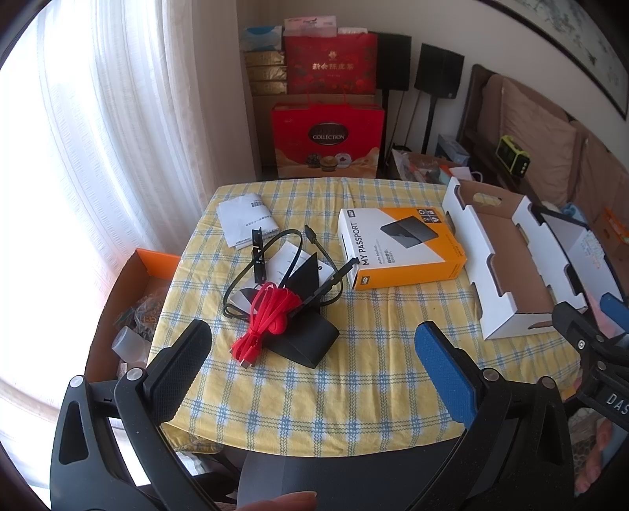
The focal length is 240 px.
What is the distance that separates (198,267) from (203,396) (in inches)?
6.71

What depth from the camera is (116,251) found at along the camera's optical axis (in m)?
0.367

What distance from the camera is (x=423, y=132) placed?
992 millimetres

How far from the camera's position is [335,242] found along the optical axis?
32.7 centimetres

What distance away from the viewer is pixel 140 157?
0.337 m

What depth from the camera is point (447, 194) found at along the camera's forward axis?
1.182 ft

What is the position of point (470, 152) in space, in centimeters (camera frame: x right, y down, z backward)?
(68.8, -44.1, -83.0)

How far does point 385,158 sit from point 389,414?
3.124ft

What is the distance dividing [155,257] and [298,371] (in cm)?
35.8

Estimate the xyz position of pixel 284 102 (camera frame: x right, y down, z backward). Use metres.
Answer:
(-0.088, -0.470, -0.649)

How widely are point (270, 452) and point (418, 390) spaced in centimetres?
14.9

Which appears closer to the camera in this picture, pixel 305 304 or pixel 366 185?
pixel 305 304

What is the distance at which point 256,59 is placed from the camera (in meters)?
0.556

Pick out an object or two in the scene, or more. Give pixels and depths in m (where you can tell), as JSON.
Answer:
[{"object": "yellow checked tablecloth", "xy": [354, 377], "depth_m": 0.206}, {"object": "empty white cardboard tray", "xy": [511, 260], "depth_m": 0.296}, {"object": "black pouch", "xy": [307, 342], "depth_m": 0.209}, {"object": "coiled red cable", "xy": [267, 318]}]

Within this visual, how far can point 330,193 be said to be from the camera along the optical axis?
1.308 feet

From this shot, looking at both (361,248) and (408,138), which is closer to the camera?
(361,248)

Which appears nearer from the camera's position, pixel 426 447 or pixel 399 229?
pixel 426 447

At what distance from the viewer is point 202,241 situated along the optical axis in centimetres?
33.3
